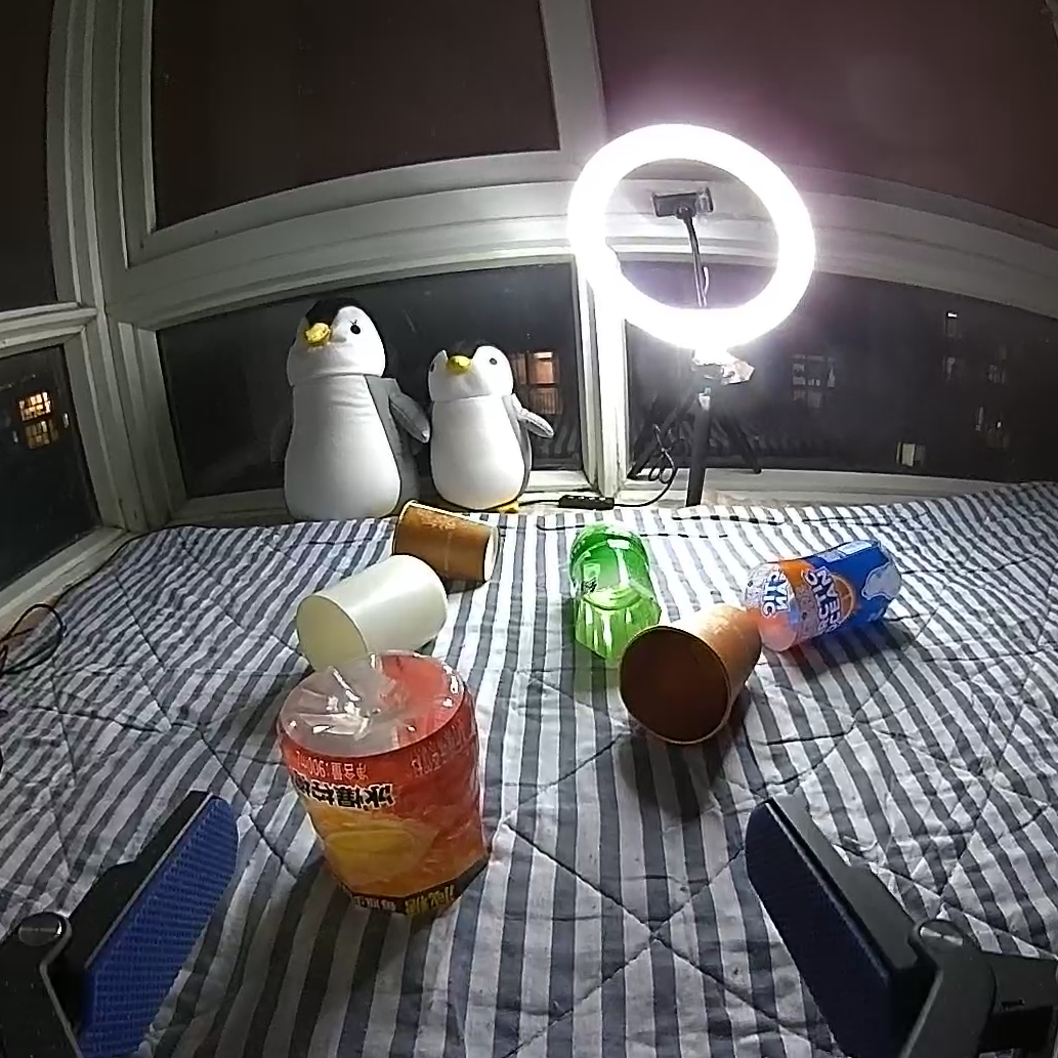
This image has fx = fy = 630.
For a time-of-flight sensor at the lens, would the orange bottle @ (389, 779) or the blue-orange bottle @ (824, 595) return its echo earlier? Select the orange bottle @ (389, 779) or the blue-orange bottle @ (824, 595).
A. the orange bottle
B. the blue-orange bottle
A
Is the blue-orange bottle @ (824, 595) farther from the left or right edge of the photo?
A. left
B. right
A
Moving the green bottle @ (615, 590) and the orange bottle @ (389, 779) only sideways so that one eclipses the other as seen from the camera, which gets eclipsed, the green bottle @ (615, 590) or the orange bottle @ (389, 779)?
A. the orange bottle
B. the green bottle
B
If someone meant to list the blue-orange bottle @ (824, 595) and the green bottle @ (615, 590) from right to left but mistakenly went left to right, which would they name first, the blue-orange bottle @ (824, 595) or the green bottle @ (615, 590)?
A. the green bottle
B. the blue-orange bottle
A
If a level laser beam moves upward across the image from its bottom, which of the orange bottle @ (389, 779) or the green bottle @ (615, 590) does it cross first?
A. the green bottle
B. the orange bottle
B
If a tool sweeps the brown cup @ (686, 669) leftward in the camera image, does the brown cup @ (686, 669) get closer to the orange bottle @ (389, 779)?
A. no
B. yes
B
